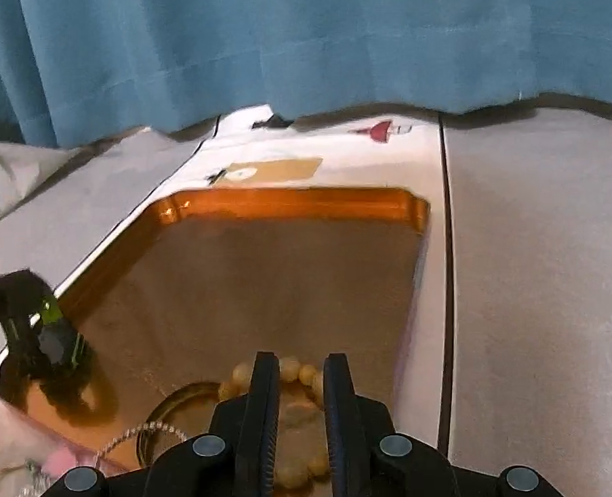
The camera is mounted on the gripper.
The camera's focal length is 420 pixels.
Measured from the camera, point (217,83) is 56.4 cm away.
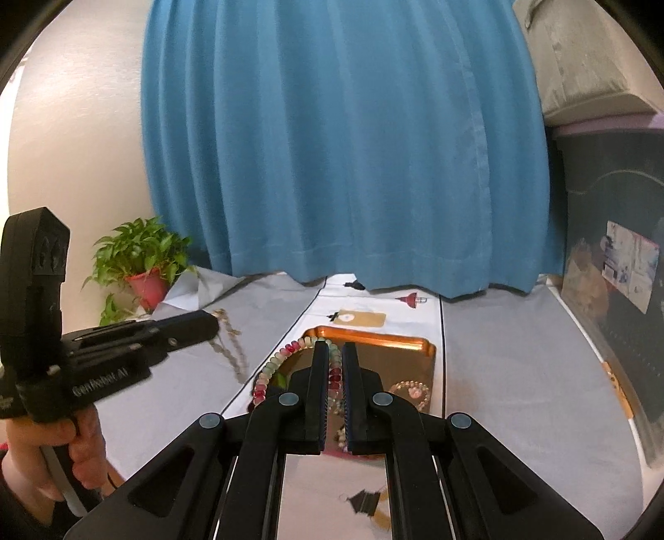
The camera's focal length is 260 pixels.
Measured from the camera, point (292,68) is 48.7 cm away.
